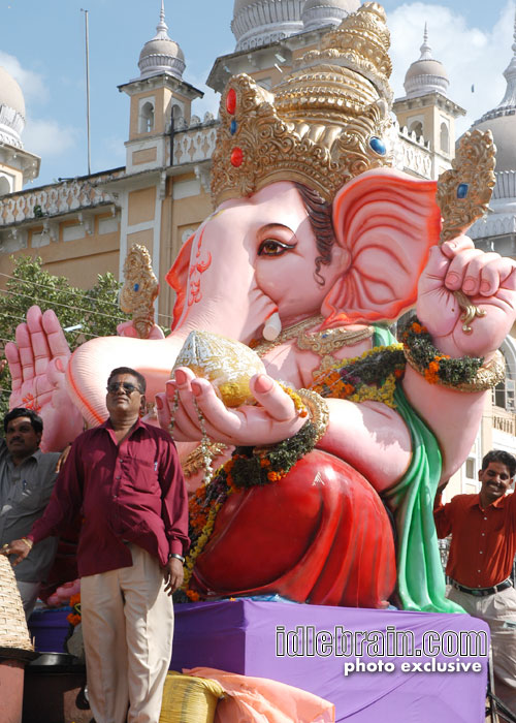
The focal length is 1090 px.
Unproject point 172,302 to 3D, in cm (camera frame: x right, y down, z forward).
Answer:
(-159, -111, 2034)

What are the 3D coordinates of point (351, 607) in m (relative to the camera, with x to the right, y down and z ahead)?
(0.40, 1.04, 4.61)

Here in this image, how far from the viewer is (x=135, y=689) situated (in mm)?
3844

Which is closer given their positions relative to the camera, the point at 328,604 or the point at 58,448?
the point at 328,604

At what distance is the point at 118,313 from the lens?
51.2 ft

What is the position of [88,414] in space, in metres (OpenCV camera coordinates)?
(-0.78, 0.24, 4.99)

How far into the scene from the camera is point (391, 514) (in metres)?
4.93

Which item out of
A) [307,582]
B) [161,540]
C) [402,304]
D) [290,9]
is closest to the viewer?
[161,540]

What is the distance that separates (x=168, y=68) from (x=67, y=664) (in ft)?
64.8

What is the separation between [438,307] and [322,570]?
49.8 inches

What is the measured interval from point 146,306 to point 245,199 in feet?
3.01

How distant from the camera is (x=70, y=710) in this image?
168 inches

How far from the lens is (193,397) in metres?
4.32

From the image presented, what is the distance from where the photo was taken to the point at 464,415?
16.2 ft

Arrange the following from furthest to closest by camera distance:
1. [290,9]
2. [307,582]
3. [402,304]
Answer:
[290,9]
[402,304]
[307,582]

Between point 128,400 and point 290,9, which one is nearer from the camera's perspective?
point 128,400

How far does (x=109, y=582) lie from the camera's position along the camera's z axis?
3.93 metres

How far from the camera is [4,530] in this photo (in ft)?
15.7

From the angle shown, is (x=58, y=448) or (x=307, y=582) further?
(x=58, y=448)

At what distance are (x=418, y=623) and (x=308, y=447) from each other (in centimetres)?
92

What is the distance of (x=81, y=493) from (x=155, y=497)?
378mm

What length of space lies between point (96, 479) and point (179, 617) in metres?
0.90

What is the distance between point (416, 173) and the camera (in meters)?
20.5
